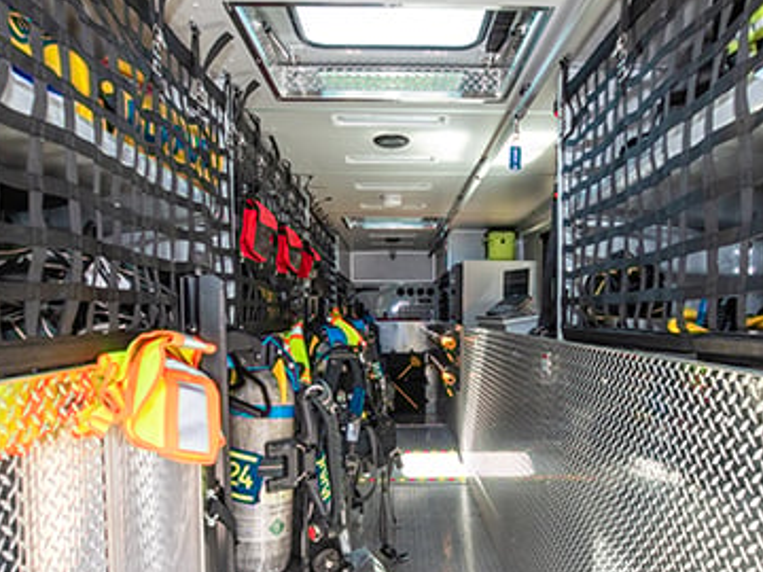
Prompt: The scba air cylinder at (246, 477) is how far from the camera in metres?
Response: 1.35 m

